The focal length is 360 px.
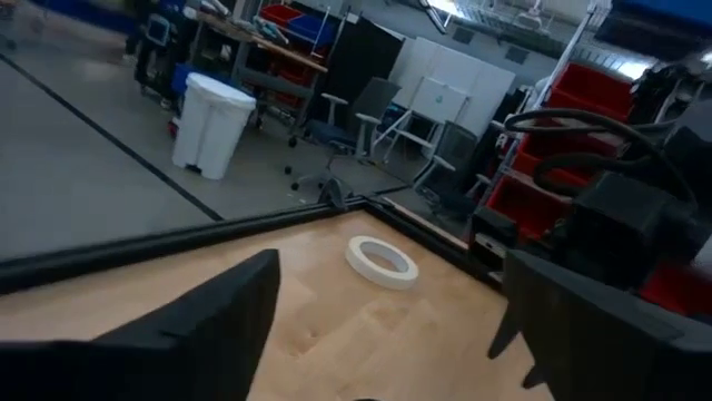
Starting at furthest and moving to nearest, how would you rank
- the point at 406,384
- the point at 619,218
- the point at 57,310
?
the point at 406,384
the point at 57,310
the point at 619,218

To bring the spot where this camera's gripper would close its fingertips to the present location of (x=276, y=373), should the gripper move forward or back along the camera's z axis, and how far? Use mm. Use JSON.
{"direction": "forward", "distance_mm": 183}

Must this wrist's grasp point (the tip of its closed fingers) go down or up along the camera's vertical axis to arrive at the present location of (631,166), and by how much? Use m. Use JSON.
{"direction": "up", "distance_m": 0.048}

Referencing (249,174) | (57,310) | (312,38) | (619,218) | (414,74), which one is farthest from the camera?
(414,74)

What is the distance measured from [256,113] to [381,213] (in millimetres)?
3797

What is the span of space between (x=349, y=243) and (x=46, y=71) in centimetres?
395.6

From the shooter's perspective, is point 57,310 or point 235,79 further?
point 235,79

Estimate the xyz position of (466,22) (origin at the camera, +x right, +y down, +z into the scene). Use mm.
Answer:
(1378, -2316, 4579)

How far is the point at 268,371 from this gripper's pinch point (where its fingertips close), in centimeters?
23.1

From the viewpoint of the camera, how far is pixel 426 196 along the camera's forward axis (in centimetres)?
315.5

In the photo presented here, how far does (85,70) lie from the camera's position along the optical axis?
3.638 m

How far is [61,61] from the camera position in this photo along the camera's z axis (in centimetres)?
359.0

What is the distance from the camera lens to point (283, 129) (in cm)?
447.6

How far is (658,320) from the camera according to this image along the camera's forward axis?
0.214ft

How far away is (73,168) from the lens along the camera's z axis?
76.57 inches

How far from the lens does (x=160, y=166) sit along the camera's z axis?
2376 millimetres

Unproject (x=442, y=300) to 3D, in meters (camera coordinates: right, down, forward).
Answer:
(0.124, 0.143, 0.537)

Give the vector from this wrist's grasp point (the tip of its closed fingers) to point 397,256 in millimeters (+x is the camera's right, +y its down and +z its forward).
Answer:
(52, 65, 467)

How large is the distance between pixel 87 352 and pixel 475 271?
2.269ft

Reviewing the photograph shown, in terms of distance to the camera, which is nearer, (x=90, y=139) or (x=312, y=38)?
(x=90, y=139)

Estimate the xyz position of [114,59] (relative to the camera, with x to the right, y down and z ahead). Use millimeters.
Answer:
(-3087, -1821, 4496)

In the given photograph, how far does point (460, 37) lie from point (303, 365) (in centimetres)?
506.8

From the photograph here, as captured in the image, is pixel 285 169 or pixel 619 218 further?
pixel 285 169

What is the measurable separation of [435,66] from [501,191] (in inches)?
125.09

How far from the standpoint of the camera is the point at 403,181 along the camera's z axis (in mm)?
4112

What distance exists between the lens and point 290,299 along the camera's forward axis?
390 mm

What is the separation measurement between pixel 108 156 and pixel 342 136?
5.532 ft
